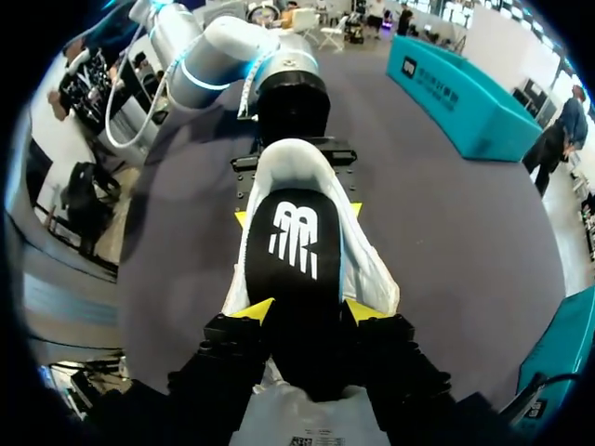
Q1. dist pixel (227, 245) to pixel (234, 253)? Measure in cm. Leave out the unit.
A1. 1.4

Q2. Pixel (234, 253) and pixel (400, 150): which is further from the camera?
A2. pixel (400, 150)

Q3. What's the camera depth reading for pixel (227, 245)? Measure in cm. Leave out the unit.
A3. 21.8

Q4. How much distance separates the camera from pixel (182, 187)? Measure in cm. Leave out the unit.
A4. 25.9

Q5. Compared with pixel (469, 168), is pixel (458, 222) closer to the camera? Reply YES or NO.
A5. YES

Q6. Check whether the distance from the camera to pixel (440, 132) is below 70 centimetres. Reply YES or NO.
A6. YES

